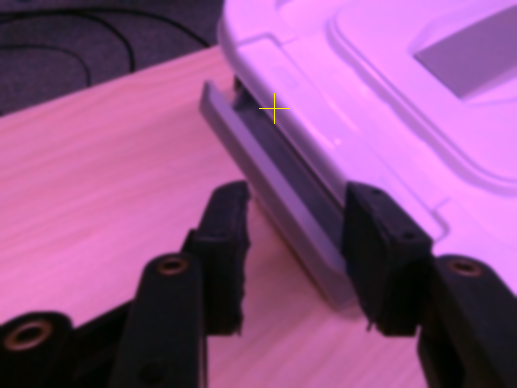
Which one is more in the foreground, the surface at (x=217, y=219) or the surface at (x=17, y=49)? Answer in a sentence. Of the surface at (x=217, y=219) and the surface at (x=17, y=49), the shallower in depth is the surface at (x=217, y=219).
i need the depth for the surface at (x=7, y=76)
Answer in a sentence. Relative to the camera, the surface at (x=7, y=76) sits at a depth of 108.2 cm.
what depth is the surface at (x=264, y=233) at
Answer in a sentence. The surface at (x=264, y=233) is at a depth of 23.5 cm.
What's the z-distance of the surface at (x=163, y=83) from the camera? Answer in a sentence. From where the picture was taken, the surface at (x=163, y=83) is about 29.1 cm away.
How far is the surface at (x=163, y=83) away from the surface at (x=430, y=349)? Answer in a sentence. As the crow flies, the surface at (x=163, y=83) to the surface at (x=430, y=349) is 27.7 cm.
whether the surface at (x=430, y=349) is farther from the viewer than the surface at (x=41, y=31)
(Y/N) N
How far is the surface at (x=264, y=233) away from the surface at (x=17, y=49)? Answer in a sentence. The direct distance between the surface at (x=264, y=233) and the surface at (x=17, y=49) works out to 129.6 cm.
